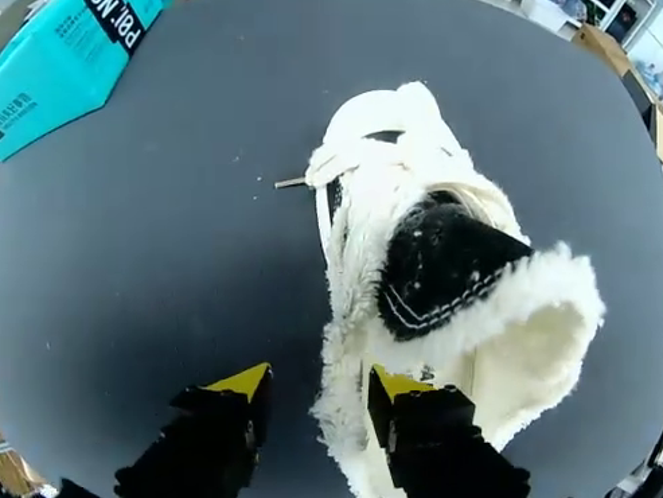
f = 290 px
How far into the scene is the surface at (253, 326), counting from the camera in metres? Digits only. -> 0.166
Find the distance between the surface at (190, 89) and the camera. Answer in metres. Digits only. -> 0.210
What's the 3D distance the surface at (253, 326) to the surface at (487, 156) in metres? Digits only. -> 0.209
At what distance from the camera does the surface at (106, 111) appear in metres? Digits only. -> 0.213
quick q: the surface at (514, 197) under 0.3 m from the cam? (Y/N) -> Y.
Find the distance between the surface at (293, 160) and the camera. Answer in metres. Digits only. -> 0.189
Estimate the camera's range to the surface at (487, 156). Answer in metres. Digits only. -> 0.190
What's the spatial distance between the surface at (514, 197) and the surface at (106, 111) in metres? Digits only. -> 0.404
